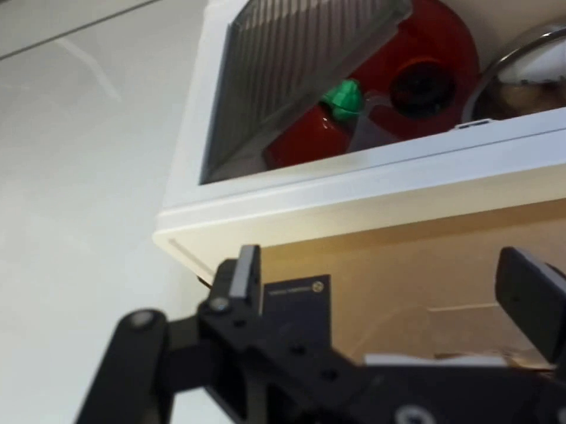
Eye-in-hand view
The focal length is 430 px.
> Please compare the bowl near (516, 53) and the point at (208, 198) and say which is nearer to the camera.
point at (208, 198)
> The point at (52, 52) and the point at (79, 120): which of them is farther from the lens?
point at (52, 52)
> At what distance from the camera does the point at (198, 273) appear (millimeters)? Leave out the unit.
357
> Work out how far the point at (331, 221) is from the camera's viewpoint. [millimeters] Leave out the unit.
287
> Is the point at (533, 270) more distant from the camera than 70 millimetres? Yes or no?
yes
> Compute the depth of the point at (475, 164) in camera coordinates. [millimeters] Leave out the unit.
238
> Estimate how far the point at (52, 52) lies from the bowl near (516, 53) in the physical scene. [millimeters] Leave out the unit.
1267
